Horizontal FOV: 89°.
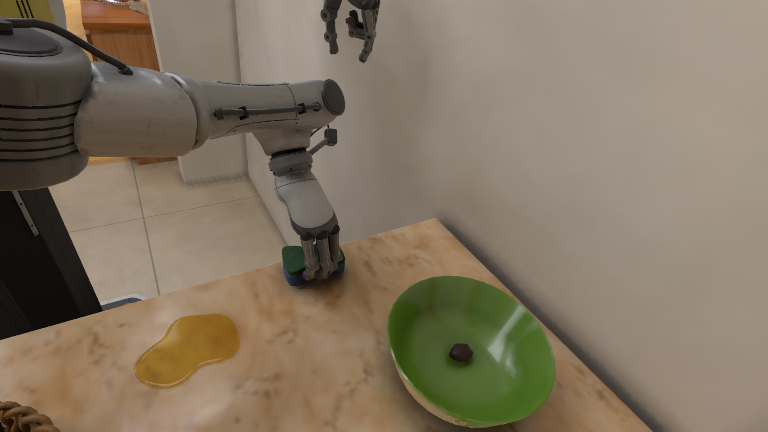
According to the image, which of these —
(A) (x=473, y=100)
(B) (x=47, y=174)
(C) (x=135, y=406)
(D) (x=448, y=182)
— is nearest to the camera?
(B) (x=47, y=174)

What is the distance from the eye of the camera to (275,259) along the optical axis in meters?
1.908

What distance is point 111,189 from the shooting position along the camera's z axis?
2146 millimetres

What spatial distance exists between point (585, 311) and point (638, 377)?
10.6cm

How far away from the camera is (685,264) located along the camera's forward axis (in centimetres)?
46.6

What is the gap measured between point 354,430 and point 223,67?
1.992 m

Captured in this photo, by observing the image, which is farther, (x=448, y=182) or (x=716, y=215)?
(x=448, y=182)

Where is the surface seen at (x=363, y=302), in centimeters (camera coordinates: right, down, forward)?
(-3.3, 13.8, 62.8)

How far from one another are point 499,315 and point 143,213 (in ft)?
6.661

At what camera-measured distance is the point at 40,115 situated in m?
0.263

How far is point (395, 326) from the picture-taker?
53.6cm

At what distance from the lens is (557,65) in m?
0.549

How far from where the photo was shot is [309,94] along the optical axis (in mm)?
499

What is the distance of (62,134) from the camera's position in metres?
0.283

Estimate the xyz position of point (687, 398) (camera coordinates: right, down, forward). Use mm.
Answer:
(385, 232, 498)

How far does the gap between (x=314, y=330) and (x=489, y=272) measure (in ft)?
1.112

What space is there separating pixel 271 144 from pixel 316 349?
299 millimetres

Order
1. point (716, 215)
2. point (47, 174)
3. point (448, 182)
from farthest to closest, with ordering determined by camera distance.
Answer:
point (448, 182) > point (716, 215) > point (47, 174)

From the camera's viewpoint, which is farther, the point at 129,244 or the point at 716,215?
the point at 129,244

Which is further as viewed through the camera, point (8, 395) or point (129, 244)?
point (129, 244)

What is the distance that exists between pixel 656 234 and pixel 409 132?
531 mm

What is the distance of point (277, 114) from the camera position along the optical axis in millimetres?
453

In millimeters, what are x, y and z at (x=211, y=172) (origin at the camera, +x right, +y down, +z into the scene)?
(-1011, -255, 2300)
